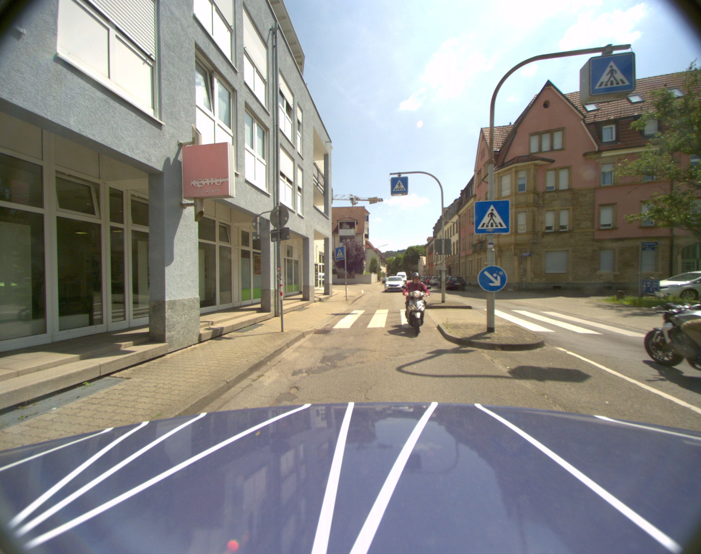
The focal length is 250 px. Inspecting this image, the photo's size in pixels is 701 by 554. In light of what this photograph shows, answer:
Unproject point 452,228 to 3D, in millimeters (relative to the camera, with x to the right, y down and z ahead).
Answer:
(16853, -8611, 41147)

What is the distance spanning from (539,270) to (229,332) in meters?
23.8

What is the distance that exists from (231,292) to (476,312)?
341 inches

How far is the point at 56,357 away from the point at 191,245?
2.66 metres

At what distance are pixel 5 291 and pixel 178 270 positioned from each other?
239 centimetres

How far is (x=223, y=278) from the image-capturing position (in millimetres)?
8942

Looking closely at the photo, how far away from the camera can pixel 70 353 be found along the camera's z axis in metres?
4.16

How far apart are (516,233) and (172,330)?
2409 cm

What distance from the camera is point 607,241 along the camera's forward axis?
1913 centimetres

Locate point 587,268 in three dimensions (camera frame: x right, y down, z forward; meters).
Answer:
(18.76, -0.88, 19.64)

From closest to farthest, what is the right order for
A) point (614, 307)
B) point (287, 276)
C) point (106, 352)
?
point (106, 352) → point (614, 307) → point (287, 276)

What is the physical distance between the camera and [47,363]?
11.8ft

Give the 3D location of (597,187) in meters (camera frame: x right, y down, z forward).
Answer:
(19.25, -7.20, 19.34)

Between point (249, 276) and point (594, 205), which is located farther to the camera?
point (594, 205)

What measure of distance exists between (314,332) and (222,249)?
169 inches

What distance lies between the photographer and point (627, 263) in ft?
61.9

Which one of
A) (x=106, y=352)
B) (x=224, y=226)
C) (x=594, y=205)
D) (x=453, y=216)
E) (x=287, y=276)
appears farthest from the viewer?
(x=453, y=216)

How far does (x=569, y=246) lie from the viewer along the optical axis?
65.5ft

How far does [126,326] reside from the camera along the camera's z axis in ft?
20.6

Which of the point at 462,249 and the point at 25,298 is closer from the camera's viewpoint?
the point at 25,298

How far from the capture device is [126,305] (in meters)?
5.37

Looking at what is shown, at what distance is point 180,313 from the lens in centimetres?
489

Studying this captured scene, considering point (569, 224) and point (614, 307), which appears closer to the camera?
point (614, 307)
